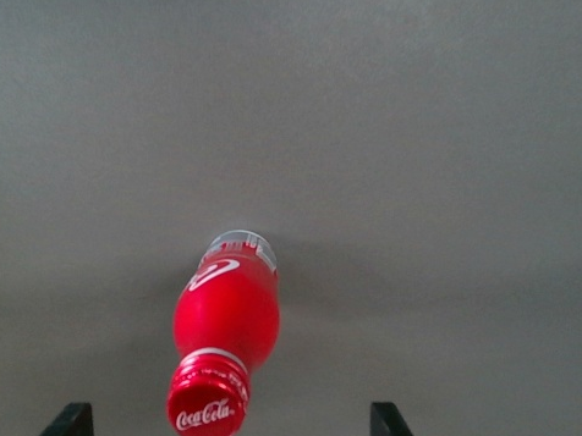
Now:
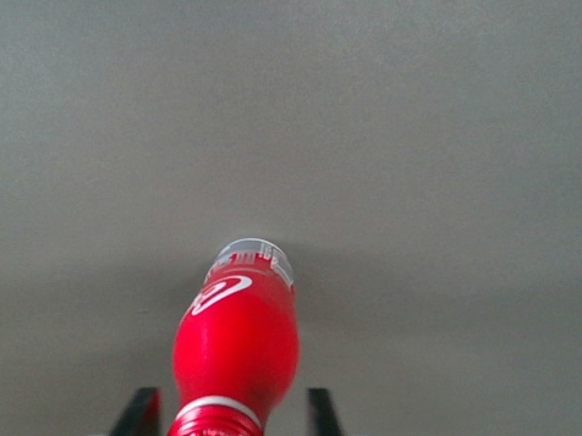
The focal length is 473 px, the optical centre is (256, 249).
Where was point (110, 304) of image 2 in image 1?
[113, 291]
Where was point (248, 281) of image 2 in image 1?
[236, 264]
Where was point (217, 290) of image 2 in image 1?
[209, 270]
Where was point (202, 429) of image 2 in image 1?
[200, 368]
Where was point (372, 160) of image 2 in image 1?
[345, 161]
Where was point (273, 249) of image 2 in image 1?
[258, 239]
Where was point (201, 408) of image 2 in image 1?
[198, 356]
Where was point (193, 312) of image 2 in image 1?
[190, 288]
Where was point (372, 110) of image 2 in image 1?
[345, 117]
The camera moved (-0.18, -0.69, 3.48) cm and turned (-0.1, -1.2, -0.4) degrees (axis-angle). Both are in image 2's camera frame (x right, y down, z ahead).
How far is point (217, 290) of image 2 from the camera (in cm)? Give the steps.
In image 1: (209, 270)
Lens distortion: small
Without the rotation = (209, 270) rotated by (0.1, 1.2, 0.4) degrees = (219, 269)
Parallax in y = 269 - 290 = -21 px
Pixels from centre = 269 - 249 = 20 px
Depth = (focal length * move down - pixels from centre * move ahead) / parallax = (473 * (-0.69) - 20 * 3.48) / (-21) = (-326.37 - 69.6) / (-21) = -395.97 / (-21) = 18.9 cm
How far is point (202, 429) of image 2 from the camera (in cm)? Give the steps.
In image 1: (200, 368)
Lens distortion: small
Without the rotation = (200, 368) rotated by (0.1, 1.2, 0.4) degrees = (209, 366)
Parallax in y = 366 - 429 = -63 px
Pixels from centre = 366 - 249 = 117 px
Depth = (focal length * move down - pixels from centre * move ahead) / parallax = (473 * (-0.69) - 117 * 3.48) / (-63) = (-326.37 - 407.16) / (-63) = -733.53 / (-63) = 11.6 cm
